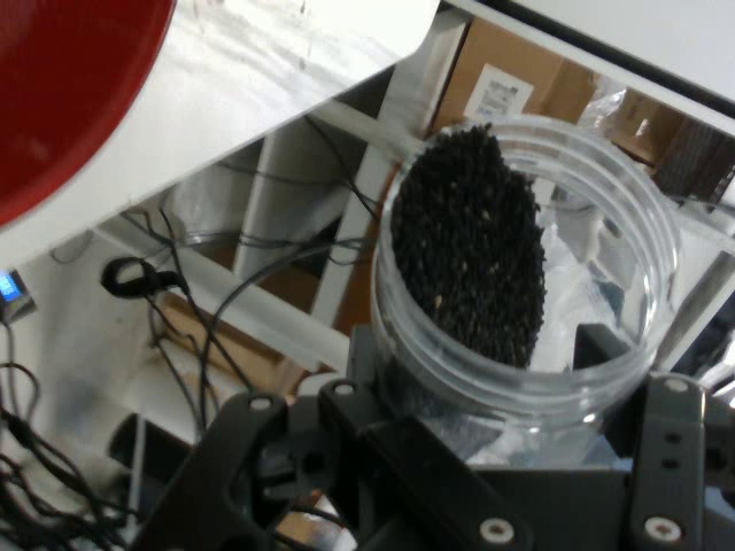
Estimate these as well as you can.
### Given 10 centimetres, is the red bowl at <68, 92> nearer the camera than that? Write 1 for yes and 0 for no.
0

### So how far away from us is the point at <95, 78> in this picture? Measure in cm.
23.3 centimetres

### Which sits in front relative to the camera, the point at <331, 129> or the point at <244, 262>?
the point at <331, 129>

### The point at <543, 506> or the point at <226, 183>, farther from camera?
the point at <226, 183>

### nearer the camera? the point at <247, 168> or the point at <346, 71>
the point at <346, 71>

### What's the spatial distance between the point at <247, 168> and the red bowl at <68, 92>? Measure in cm.
139.4 centimetres

### Q: distance between the point at <244, 262> and the point at <95, 78>? Measure in cm.
129.6 centimetres

